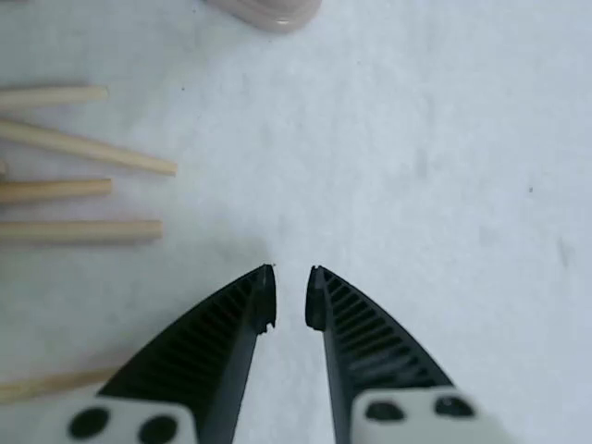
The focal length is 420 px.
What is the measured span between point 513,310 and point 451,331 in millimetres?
38

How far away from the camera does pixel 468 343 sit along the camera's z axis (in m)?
0.198

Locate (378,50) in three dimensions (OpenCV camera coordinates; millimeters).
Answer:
(32, -75, 182)

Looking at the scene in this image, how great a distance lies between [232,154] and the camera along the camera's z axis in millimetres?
161

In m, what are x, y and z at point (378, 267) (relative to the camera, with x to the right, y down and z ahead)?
(0.032, 0.020, 0.182)

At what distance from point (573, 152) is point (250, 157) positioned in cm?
17.4

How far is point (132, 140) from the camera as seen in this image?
0.487 feet

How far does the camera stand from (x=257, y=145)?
16.4cm

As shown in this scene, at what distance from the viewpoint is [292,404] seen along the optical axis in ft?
0.550

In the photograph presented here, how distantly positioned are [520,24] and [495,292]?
0.442 feet

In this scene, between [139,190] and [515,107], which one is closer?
[139,190]

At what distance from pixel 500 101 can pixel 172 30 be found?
0.154 meters

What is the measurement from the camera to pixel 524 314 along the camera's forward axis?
0.689 ft

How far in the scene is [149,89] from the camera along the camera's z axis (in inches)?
5.95

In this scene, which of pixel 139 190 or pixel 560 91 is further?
pixel 560 91

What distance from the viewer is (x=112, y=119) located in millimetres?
147

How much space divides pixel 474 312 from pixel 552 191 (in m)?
0.077

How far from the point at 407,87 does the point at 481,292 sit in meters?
0.103

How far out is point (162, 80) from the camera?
0.501 ft

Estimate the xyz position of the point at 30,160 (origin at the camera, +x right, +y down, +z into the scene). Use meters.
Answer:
(-0.090, -0.020, 0.138)
